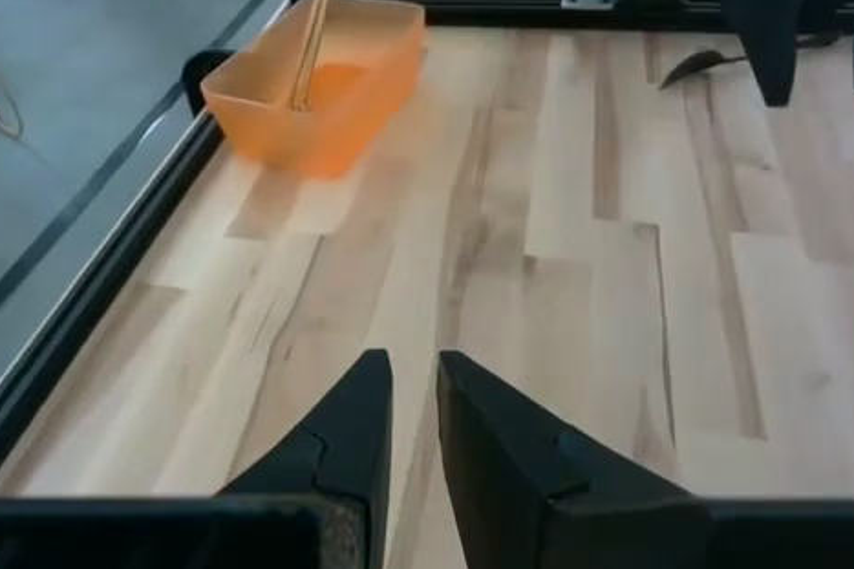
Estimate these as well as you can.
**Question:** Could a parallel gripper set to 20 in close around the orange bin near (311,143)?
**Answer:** Yes

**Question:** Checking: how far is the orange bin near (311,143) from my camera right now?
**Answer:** 17.8 in

